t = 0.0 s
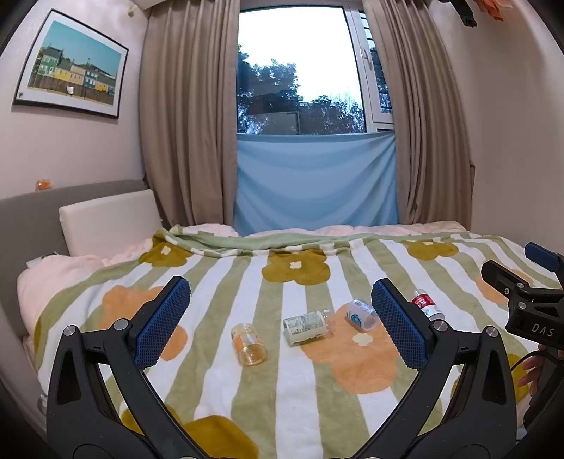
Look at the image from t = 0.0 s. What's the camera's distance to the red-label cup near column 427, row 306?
Approximately 388 mm

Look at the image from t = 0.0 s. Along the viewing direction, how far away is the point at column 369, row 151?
Approximately 1281 mm

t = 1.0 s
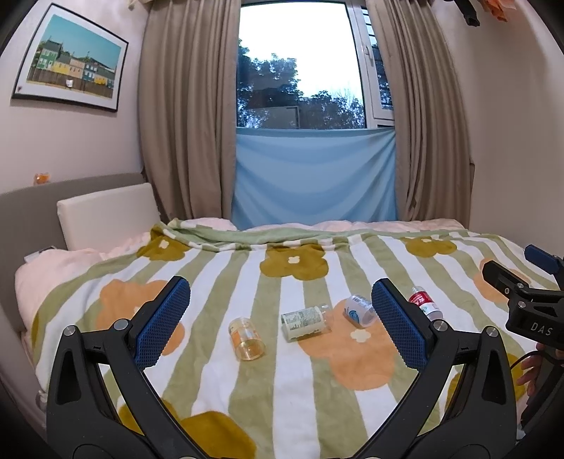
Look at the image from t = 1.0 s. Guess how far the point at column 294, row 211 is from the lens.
Approximately 1355 mm

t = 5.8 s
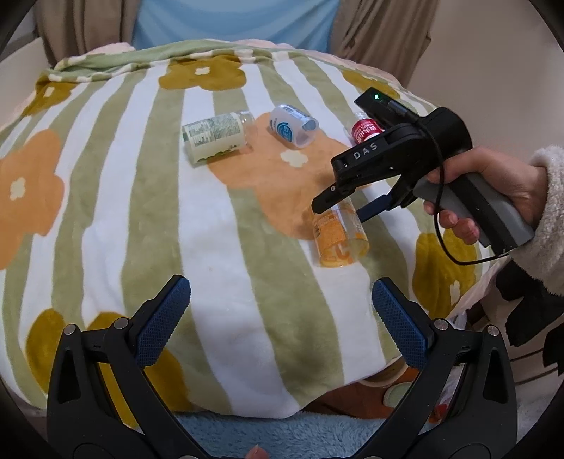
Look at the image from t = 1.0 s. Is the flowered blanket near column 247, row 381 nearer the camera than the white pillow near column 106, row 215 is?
Yes

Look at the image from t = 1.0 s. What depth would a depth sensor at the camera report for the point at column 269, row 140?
Approximately 1255 mm

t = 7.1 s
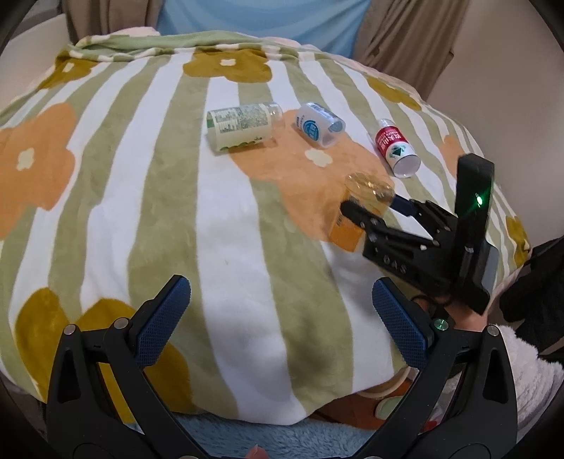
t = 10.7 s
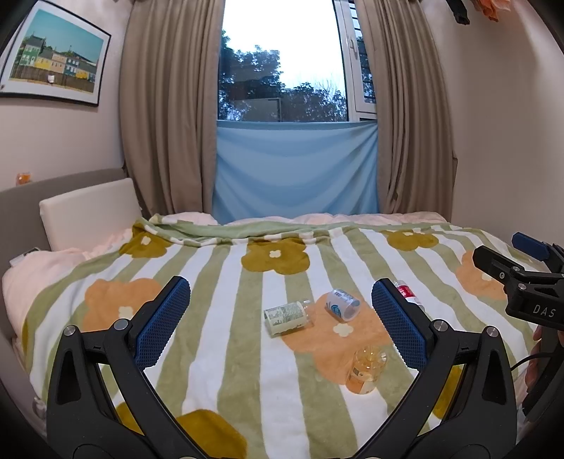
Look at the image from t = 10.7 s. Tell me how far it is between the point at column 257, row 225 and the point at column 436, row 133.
Approximately 1302 mm

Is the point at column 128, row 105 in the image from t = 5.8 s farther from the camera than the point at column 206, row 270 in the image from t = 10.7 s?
No

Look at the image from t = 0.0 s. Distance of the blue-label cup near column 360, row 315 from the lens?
Approximately 437 mm

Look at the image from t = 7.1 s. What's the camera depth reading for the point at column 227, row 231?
Approximately 223 mm

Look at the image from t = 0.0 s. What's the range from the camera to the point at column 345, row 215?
Approximately 1363 mm

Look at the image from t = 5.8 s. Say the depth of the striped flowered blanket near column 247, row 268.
Approximately 228 mm

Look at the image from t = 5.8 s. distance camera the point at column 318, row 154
Approximately 367 mm

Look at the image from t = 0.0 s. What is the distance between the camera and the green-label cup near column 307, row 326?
Approximately 414 mm

